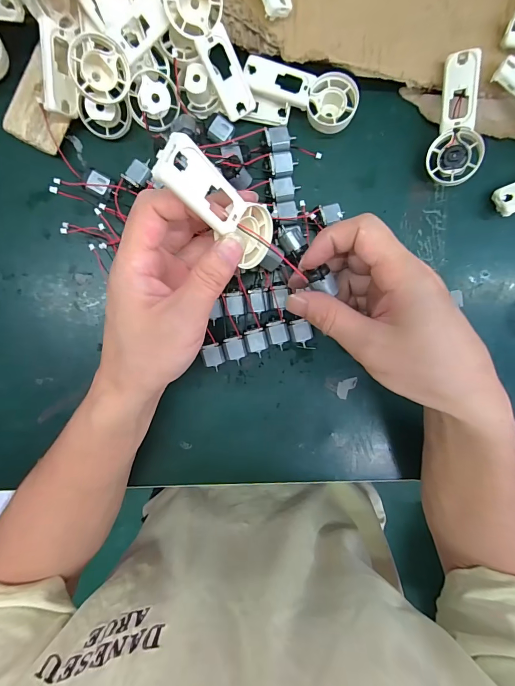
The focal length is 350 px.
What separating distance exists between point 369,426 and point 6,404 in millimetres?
329

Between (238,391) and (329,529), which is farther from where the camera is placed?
(329,529)

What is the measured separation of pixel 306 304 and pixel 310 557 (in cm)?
22.4

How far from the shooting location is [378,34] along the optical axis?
0.887 feet

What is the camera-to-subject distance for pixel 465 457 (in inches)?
9.05

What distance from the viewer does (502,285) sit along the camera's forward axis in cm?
31.3

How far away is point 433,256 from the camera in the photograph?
31.0cm

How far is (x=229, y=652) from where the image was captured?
20.0 centimetres

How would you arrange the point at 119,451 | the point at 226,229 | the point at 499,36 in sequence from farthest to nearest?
the point at 499,36 → the point at 119,451 → the point at 226,229

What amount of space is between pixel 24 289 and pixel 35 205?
2.88 inches

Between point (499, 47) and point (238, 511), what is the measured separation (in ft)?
1.536

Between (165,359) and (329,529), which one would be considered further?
(329,529)

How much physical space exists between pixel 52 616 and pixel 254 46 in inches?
17.96

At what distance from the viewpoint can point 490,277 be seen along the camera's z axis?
0.312 metres

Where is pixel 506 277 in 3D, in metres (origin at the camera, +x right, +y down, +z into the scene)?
(0.225, -0.060, 0.314)

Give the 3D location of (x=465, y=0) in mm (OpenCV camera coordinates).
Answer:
(164, -269, 273)

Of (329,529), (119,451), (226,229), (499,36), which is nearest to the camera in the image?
(226,229)

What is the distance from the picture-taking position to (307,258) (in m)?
0.212

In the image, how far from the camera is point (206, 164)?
0.566 ft

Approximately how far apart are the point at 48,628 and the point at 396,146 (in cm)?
45.3

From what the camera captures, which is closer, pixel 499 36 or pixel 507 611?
pixel 507 611

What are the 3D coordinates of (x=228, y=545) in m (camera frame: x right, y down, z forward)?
(-0.026, 0.177, 0.303)

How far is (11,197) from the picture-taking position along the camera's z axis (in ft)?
0.984
